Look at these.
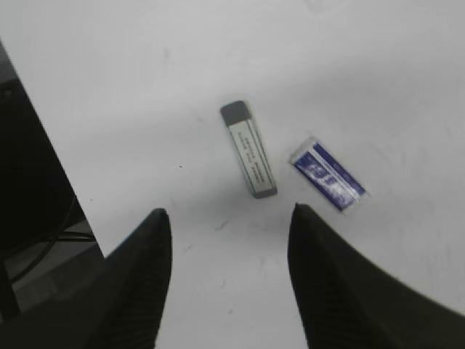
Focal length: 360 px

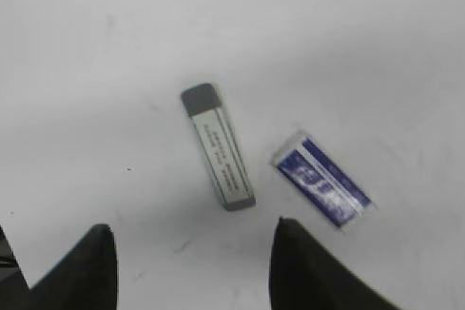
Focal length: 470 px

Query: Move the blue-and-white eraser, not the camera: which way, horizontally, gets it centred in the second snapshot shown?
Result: left
